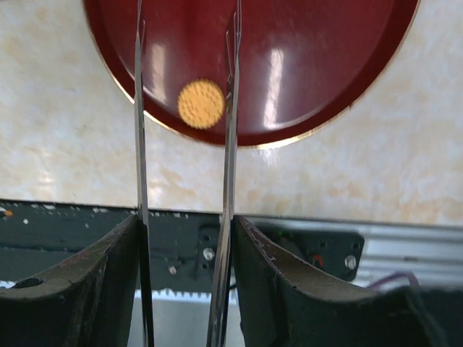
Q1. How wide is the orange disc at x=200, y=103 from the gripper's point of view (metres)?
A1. 0.048 m.

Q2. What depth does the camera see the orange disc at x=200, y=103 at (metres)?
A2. 0.321 m.

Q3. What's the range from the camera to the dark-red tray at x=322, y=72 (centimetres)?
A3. 31.7 cm.

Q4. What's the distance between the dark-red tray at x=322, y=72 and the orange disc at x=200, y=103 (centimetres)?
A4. 12.8 cm.

